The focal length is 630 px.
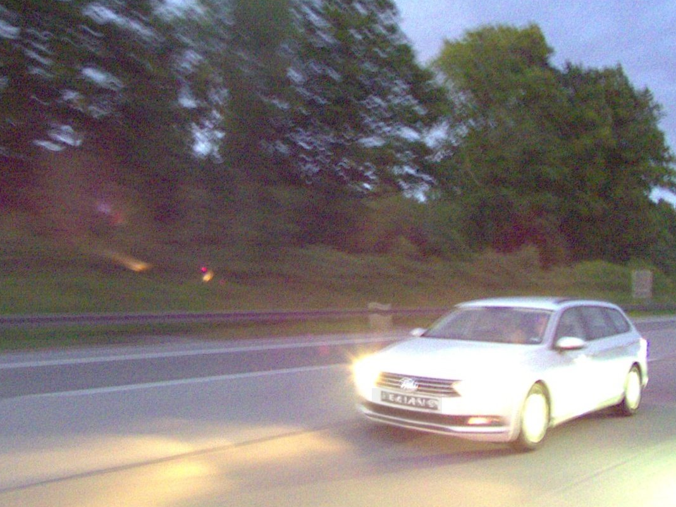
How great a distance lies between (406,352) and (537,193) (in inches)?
2378

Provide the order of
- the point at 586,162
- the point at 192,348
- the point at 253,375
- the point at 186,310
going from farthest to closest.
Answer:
the point at 586,162
the point at 186,310
the point at 192,348
the point at 253,375

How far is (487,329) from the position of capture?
29.0 ft

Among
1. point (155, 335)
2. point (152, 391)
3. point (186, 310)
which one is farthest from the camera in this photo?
point (186, 310)

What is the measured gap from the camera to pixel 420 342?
746 centimetres

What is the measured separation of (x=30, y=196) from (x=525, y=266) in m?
38.8

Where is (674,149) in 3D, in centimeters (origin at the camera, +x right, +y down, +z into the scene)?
(3607, -1074, 7577)

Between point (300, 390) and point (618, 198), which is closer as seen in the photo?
point (300, 390)

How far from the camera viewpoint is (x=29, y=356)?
44.5ft

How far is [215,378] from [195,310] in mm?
9537

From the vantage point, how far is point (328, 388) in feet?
32.1

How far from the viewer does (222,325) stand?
21010mm

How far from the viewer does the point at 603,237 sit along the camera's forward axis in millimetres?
74749

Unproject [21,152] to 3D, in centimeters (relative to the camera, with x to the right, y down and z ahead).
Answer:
(-1501, -466, 2823)

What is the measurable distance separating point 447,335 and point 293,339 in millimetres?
13154

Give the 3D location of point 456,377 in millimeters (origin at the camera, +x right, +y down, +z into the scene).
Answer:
(1153, 1200, 6458)

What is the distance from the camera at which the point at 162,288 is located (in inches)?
921

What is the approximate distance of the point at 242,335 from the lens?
19915 mm

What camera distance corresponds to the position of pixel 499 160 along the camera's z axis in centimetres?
6425

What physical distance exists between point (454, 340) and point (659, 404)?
367 centimetres

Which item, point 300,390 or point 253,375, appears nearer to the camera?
point 300,390

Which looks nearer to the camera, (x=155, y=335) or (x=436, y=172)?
(x=155, y=335)

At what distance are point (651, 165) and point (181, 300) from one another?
206 feet
